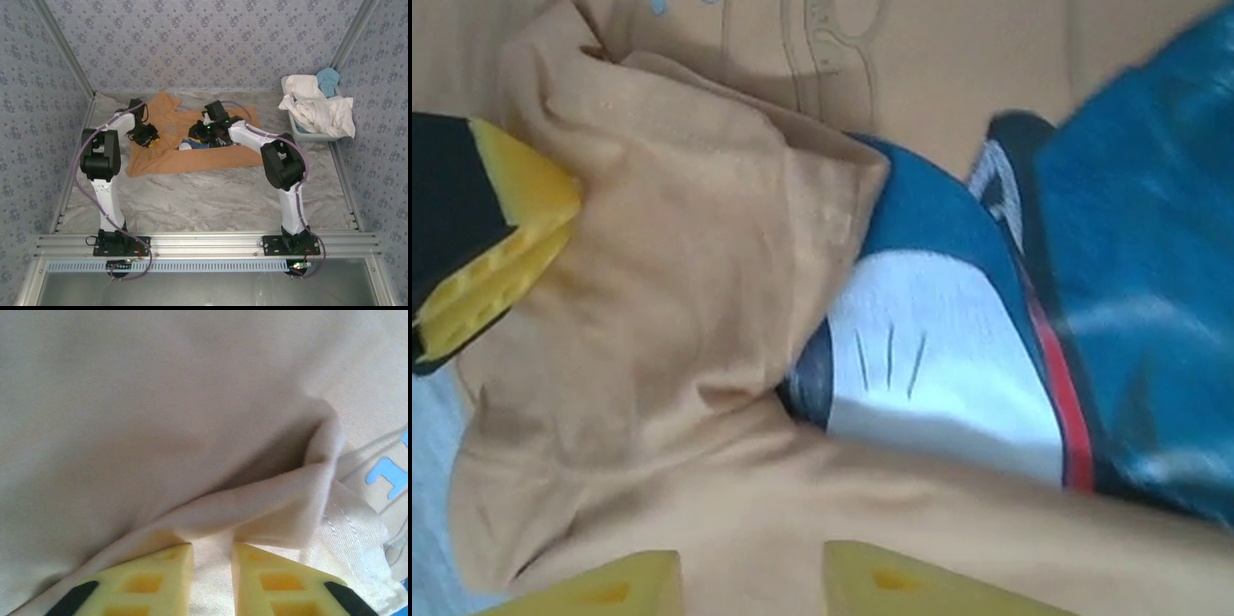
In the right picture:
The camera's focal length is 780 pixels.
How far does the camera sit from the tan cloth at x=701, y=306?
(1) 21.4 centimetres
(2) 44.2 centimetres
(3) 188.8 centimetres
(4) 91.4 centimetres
(1) 21.4 centimetres
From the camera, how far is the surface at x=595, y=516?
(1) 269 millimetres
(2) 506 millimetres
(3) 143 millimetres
(1) 269 millimetres
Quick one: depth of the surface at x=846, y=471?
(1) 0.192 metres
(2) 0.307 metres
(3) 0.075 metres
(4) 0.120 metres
(1) 0.192 metres
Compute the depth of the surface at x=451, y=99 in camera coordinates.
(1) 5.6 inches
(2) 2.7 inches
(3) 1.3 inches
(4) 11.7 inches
(4) 11.7 inches
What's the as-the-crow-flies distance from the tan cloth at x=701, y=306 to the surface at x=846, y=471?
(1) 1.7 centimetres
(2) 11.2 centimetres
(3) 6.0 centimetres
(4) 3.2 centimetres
(3) 6.0 centimetres
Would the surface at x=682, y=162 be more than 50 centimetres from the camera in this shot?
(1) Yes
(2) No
(2) No
